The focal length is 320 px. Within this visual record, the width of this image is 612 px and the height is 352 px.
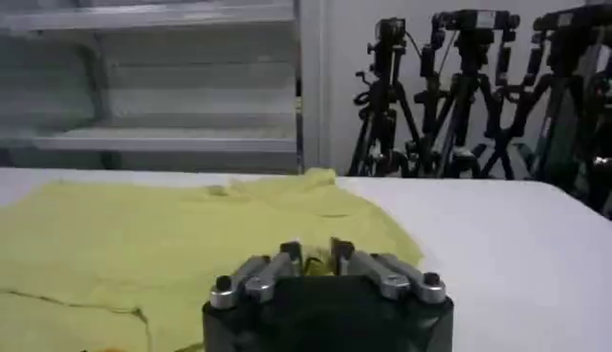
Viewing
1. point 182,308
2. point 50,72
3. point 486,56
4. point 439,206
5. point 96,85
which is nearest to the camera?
point 182,308

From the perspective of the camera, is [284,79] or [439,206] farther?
[284,79]

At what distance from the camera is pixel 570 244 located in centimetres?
30.9

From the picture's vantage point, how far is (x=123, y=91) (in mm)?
1352

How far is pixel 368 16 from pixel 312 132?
1.720 ft

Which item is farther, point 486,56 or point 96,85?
point 96,85

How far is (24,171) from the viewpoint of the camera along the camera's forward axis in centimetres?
54.8

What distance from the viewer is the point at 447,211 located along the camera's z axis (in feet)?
1.24

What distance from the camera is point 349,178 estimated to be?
483mm

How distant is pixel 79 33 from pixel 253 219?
1335mm

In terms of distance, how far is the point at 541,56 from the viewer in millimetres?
1084

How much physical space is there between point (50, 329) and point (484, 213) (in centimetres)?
42.1

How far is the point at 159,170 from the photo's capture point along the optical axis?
1.42 m

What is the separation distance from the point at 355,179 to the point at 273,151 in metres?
0.51

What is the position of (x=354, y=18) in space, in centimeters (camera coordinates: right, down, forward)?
(18.3, -67.1, 129.5)

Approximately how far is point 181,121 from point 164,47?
319mm

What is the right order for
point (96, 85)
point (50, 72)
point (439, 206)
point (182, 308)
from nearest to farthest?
point (182, 308) → point (439, 206) → point (50, 72) → point (96, 85)

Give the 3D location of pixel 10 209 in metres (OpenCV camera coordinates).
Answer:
(-0.388, 0.035, 0.406)

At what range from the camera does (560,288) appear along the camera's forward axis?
0.829 ft

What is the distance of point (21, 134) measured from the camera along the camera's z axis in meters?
1.03

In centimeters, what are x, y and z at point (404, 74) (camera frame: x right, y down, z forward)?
(40.2, -45.5, 133.3)

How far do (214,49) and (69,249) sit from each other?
1.11m
